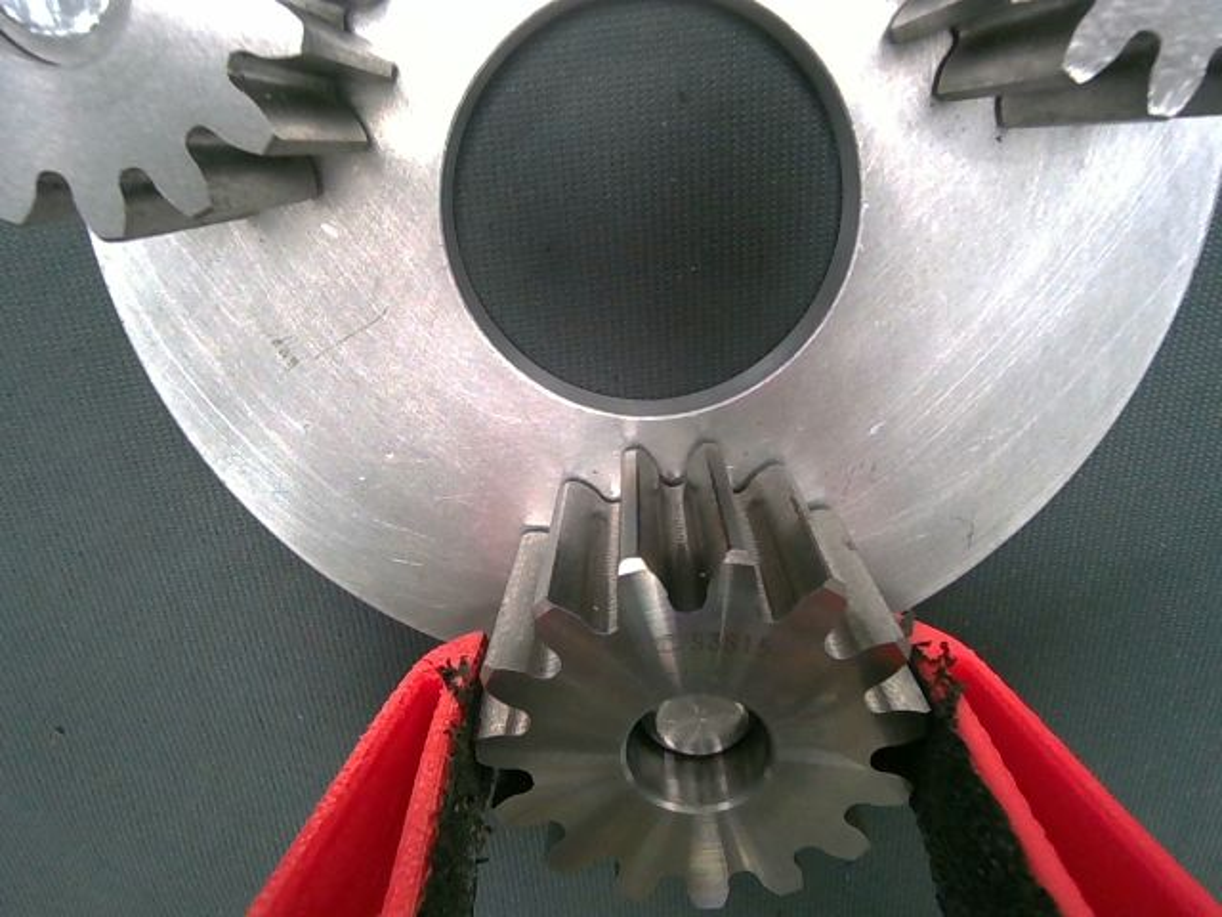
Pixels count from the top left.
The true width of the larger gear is 1.8 inches.
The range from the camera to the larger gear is 3.3 inches.
